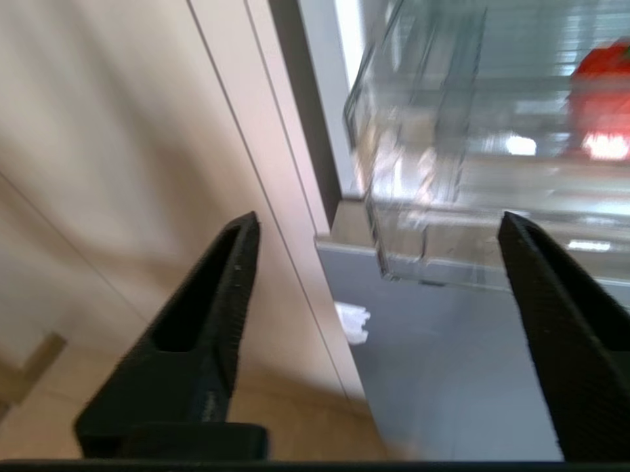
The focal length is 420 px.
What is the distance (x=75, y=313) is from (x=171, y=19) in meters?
0.970

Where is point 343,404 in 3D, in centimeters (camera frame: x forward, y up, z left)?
(100.7, -40.7, -6.9)

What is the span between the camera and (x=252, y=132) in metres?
0.430

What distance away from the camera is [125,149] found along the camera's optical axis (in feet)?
1.718

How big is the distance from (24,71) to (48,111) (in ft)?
0.161

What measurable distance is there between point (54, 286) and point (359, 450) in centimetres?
81.2

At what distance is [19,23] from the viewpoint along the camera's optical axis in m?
0.427

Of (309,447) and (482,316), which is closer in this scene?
(482,316)

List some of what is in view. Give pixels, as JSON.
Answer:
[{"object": "fruit", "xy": [627, 89]}]

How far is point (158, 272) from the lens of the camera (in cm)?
75.9

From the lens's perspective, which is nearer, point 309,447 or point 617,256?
point 617,256

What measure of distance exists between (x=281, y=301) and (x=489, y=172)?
0.424 m

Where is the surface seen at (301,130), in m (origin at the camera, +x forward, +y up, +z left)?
(0.407, 0.102, 0.013)

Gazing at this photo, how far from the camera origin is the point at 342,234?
0.393m

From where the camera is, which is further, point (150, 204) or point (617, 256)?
point (150, 204)

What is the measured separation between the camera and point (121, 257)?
2.507ft

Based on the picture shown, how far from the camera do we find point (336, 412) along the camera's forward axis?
106.5 cm

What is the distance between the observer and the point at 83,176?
0.599 m
